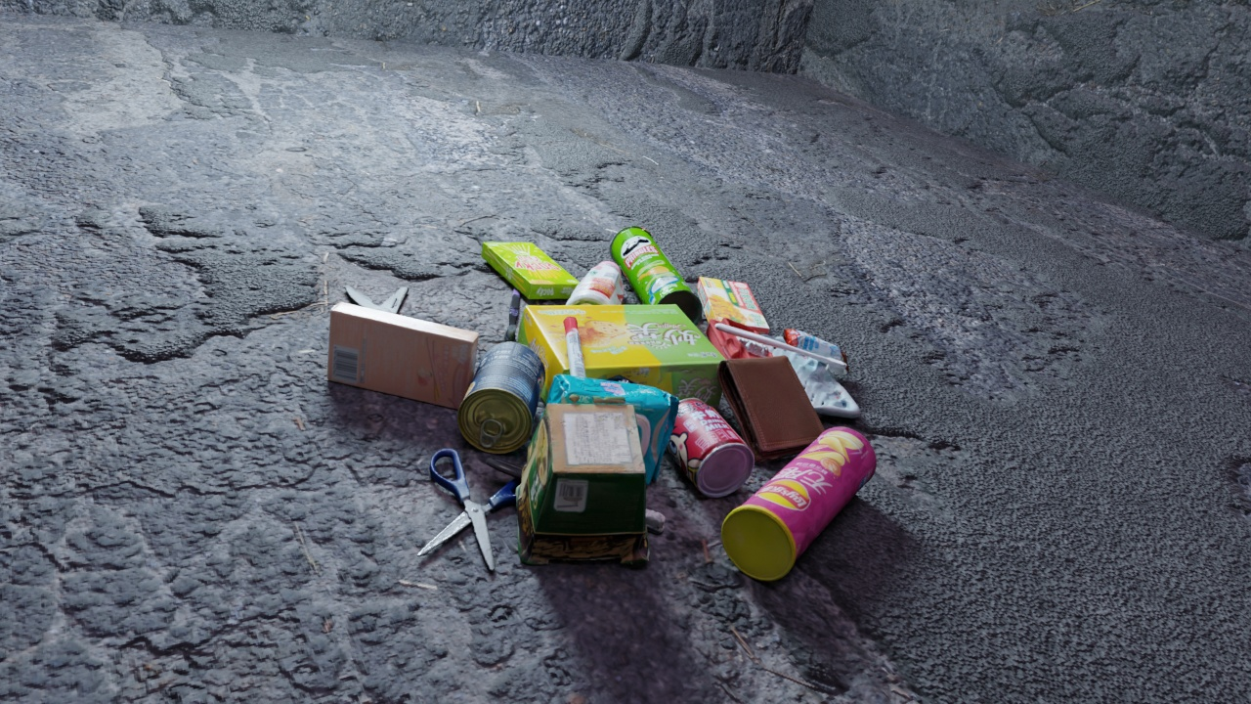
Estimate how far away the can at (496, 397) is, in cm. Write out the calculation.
Endpoints: (515, 341), (487, 452)
Actual size ≈ 11.9 cm
Apparent size = √((515 − 487)² + (452 − 341)²) = 114 px
Focal length ≈ 900 px
Depth = focal length × actual size ÷ apparent size = 900 × 11.9 ÷ 114 = 93.9 cm
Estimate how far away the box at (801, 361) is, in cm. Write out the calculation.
Endpoints: (710, 324), (859, 414)
Actual size ≈ 22.3 cm
Apparent size = √((859 − 710)² + (414 − 324)²) = 174 px
Depth = focal length × actual size ÷ apparent size = 900 × 22.3 ÷ 174 = 115.3 cm
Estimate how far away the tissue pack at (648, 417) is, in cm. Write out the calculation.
Endpoints: (545, 399), (669, 441)
Actual size ≈ 12.9 cm
Apparent size = √((669 − 545)² + (441 − 399)²) = 131 px
Depth = focal length × actual size ÷ apparent size = 900 × 12.9 ÷ 131 = 88.6 cm
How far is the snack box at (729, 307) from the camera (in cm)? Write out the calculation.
Endpoints: (698, 279), (769, 331)
Actual size ≈ 12.8 cm
Apparent size = √((769 − 698)² + (331 − 279)²) = 88 px
Depth = focal length × actual size ÷ apparent size = 900 × 12.8 ÷ 88 = 130.9 cm
